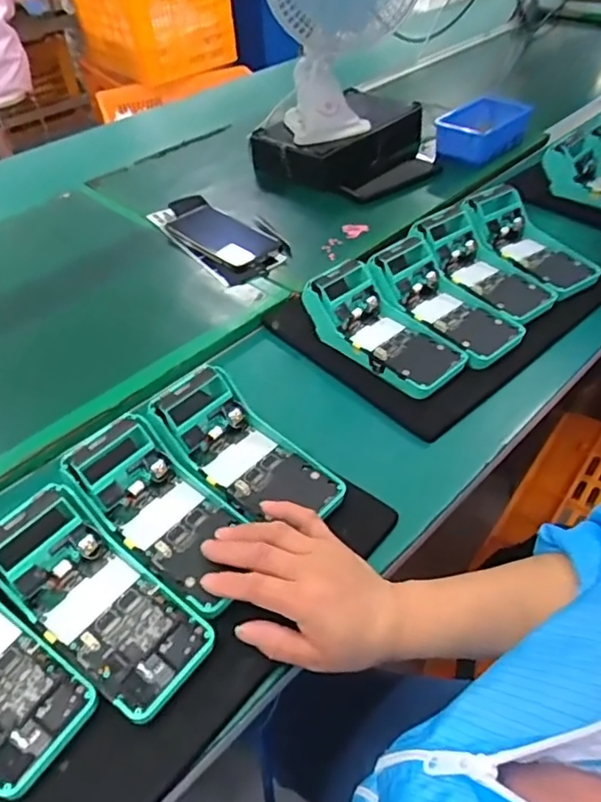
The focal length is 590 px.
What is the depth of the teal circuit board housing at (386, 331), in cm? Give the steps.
Edges: (315, 277), (439, 388)
Physical size ~ 17.2 cm
Size in the image = sqrt((439 - 315)**2 + (388 - 277)**2) = 166 px
Depth = focal length * physical size / size in the image = 590 * 17.2 / 166 = 61.1 cm
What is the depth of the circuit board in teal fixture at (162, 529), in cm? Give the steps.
Edges: (72, 449), (229, 604)
Physical size ~ 17.1 cm
Size in the image = sqrt((229 - 72)**2 + (604 - 449)**2) = 221 px
Depth = focal length * physical size / size in the image = 590 * 17.1 / 221 = 45.7 cm
